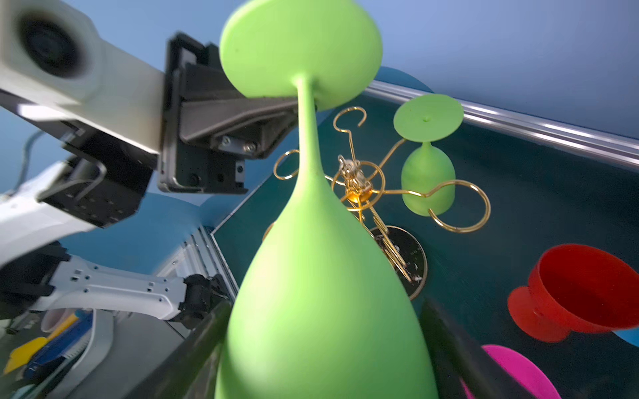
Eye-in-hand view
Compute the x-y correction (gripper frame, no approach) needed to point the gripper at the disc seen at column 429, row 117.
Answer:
13.2 cm right, then 3.2 cm up.
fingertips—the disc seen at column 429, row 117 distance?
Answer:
About 25.1 cm.
